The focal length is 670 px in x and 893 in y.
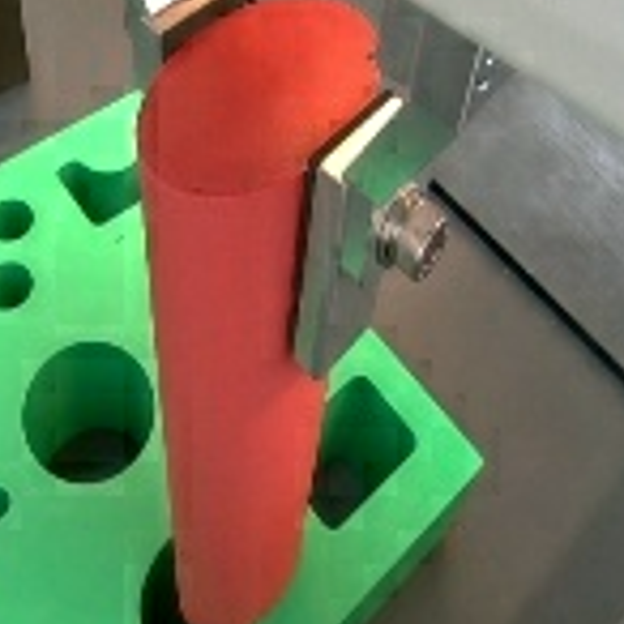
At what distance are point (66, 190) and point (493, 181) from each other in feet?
0.813

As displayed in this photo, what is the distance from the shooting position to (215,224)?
125 mm

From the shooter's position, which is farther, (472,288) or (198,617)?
(472,288)

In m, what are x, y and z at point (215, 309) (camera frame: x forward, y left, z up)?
(0.138, 0.020, 0.000)

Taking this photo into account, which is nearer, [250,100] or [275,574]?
[250,100]

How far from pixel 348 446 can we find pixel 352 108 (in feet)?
0.653

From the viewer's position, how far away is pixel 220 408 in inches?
6.11

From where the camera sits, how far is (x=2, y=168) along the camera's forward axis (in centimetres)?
31.5

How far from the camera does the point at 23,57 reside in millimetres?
422

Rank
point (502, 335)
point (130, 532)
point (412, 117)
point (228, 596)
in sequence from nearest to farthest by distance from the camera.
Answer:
point (412, 117) < point (228, 596) < point (130, 532) < point (502, 335)

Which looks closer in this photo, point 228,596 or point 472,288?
point 228,596

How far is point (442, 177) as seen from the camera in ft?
1.420

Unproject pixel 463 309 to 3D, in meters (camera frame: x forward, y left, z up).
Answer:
(0.390, -0.083, 0.000)

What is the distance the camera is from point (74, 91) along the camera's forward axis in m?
0.432

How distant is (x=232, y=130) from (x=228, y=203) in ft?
0.039

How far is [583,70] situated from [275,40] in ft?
0.261

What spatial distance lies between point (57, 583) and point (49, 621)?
0.035 feet

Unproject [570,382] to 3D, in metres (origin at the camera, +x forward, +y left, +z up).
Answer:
(0.377, -0.136, -0.029)

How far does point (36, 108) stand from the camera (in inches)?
16.47

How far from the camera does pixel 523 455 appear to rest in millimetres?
347

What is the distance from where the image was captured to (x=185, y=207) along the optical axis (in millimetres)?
124

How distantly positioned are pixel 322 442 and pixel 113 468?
0.097m

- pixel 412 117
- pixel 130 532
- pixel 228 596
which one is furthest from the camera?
pixel 130 532
